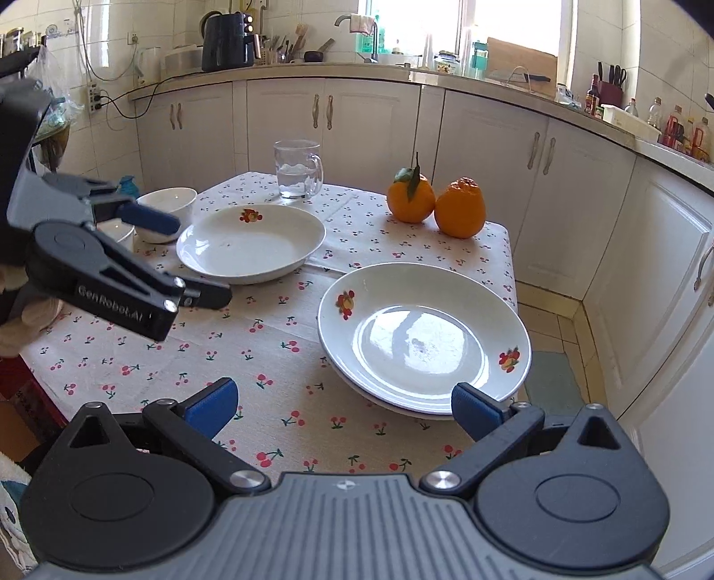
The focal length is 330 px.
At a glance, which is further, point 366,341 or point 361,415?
point 366,341

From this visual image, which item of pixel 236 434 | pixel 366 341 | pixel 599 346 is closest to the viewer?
pixel 236 434

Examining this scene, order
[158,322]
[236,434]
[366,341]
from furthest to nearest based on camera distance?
[366,341]
[236,434]
[158,322]

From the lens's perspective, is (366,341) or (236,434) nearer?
(236,434)

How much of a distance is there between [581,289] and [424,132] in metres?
0.908

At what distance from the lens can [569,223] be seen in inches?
40.58

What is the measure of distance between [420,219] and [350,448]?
0.390m

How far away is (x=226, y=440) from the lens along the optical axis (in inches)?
8.18

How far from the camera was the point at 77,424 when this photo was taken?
6.3 cm

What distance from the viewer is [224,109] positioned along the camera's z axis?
1271 millimetres

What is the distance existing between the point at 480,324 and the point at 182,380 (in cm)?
27.4

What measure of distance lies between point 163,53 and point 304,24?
0.813 m

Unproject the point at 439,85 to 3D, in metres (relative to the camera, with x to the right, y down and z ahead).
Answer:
(0.319, -0.752, 0.921)

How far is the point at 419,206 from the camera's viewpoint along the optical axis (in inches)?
18.97

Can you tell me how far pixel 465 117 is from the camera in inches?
38.47

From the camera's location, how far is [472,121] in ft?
3.204

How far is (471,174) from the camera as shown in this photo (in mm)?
1093

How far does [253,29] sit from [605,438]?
200.1cm

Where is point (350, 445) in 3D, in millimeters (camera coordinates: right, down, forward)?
(3, 96, 215)

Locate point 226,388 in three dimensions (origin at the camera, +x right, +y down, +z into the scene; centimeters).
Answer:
(-4.5, 3.1, 11.7)

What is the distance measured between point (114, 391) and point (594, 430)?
30.8cm

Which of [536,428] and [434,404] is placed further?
[434,404]

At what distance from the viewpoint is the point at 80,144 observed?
1.178 metres
